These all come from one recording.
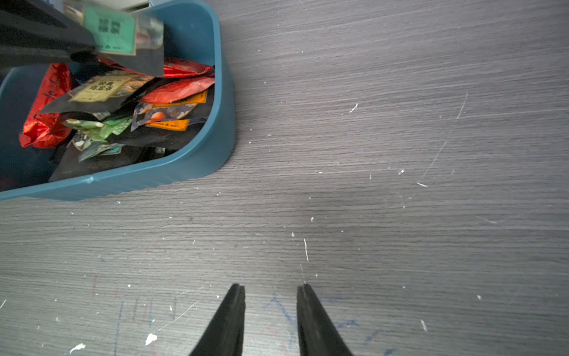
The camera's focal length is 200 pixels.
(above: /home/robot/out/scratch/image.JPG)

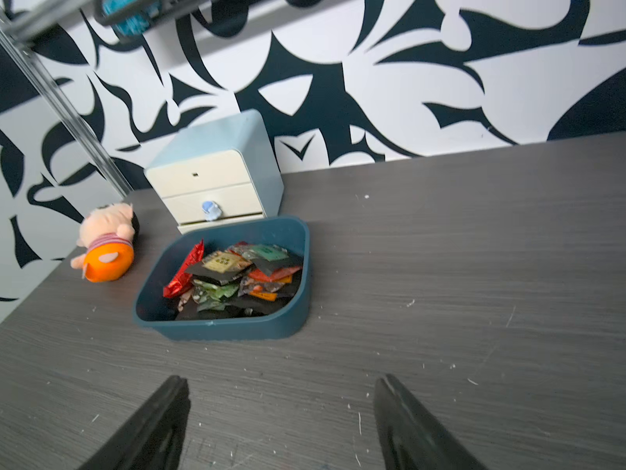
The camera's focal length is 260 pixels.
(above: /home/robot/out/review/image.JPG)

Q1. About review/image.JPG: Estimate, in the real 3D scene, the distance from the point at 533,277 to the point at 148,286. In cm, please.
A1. Around 47.6 centimetres.

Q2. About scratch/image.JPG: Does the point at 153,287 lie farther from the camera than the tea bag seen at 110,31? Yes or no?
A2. Yes

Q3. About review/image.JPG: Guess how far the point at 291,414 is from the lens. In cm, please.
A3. 26.7 centimetres or so.

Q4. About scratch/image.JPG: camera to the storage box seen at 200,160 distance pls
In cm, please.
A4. It's 16.4 centimetres away.

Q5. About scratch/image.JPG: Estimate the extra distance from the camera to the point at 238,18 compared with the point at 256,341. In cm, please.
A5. 11.0 centimetres, approximately.

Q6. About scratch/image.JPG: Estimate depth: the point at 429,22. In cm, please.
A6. 20.9 centimetres or so.

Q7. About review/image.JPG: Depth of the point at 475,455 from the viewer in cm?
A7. Looks like 22.2 centimetres.

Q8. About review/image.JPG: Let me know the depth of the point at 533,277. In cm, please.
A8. Depth: 31.3 centimetres.

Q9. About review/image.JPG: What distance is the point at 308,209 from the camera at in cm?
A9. It's about 50.3 centimetres away.

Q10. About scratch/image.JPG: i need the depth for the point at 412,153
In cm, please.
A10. I'd estimate 17.4 centimetres.

